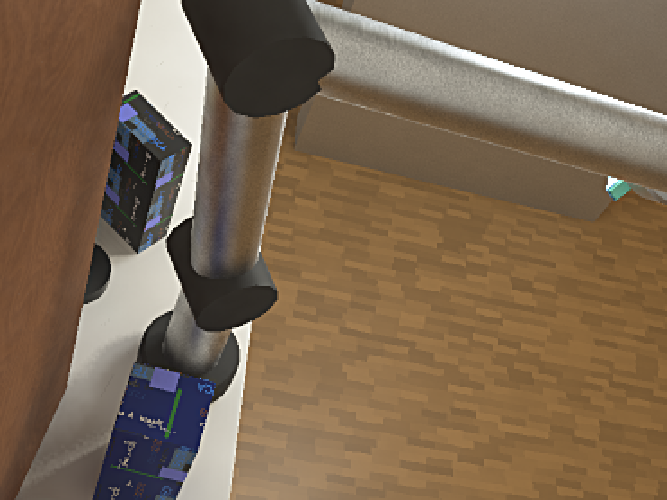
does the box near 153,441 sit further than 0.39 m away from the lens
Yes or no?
yes

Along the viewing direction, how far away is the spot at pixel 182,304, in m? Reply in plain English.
1.001 m, roughly.

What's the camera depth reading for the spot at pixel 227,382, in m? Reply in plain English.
1.093 m from the camera.

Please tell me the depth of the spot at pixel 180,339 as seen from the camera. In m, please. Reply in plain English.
1.035 m from the camera.

